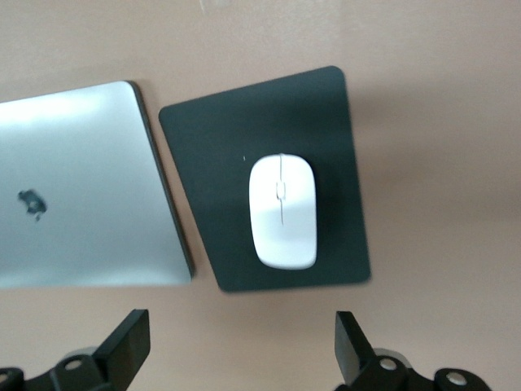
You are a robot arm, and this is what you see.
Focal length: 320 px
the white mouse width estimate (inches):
2.2
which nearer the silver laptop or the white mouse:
white mouse
